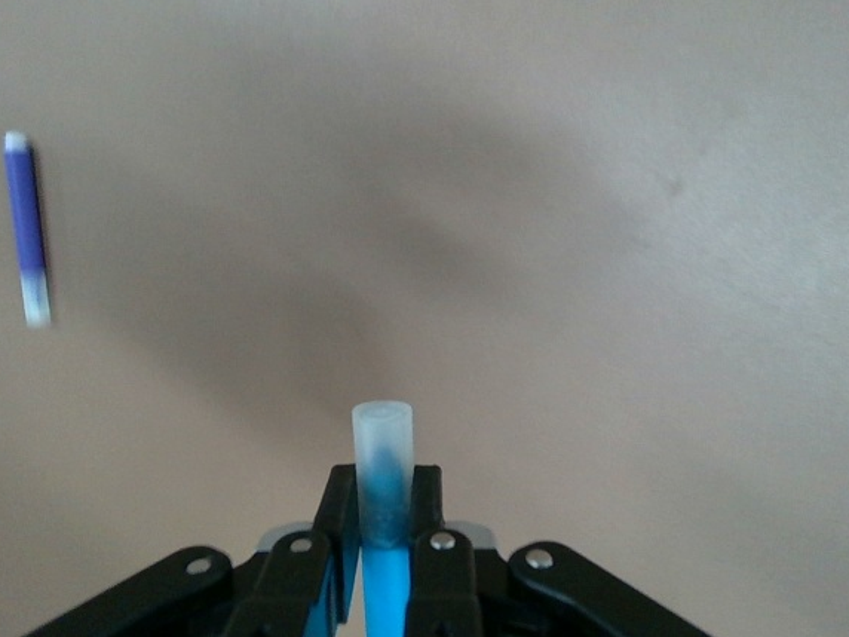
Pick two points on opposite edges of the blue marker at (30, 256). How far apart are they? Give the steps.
Real size ≈ 14.4 cm
Edge pixels: (16, 133), (39, 328)
Size in the image = √((39 − 16)² + (328 − 133)²) = 196 px
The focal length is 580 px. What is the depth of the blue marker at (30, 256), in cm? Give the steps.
Distance = focal length × real size ÷ size in the image = 580 × 14.4 ÷ 196 = 42.6 cm
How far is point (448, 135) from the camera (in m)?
0.332
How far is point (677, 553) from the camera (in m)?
0.352
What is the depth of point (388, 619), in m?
0.148
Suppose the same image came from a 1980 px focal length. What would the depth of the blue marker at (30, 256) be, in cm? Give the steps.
Distance = focal length × real size ÷ size in the image = 1980 × 14.4 ÷ 196 = 145.5 cm
